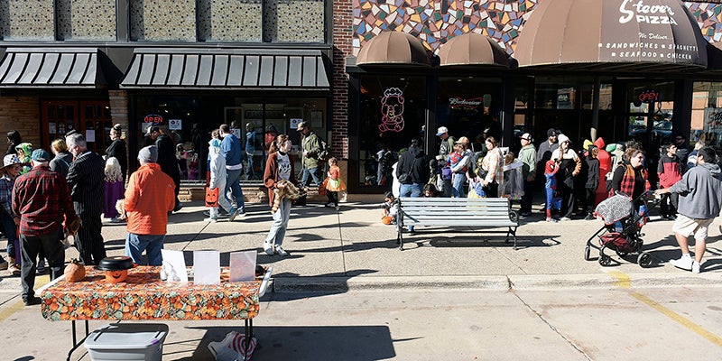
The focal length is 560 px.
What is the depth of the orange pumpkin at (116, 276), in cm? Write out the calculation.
Endpoints: (105, 277), (127, 276)
Actual span ~ 19.8 cm
Span in pixels = sqrt((127 - 105)**2 + (277 - 276)**2) = 22 px
Distance = focal length * actual span / span in pixels = 560 * 19.8 / 22 = 504.0 cm
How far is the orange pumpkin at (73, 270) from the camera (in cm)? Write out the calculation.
Endpoints: (75, 258), (75, 282)
Actual span ~ 20.9 cm
Span in pixels = 282 - 258 = 24 px
Distance = focal length * actual span / span in pixels = 560 * 20.9 / 24 = 487.7 cm
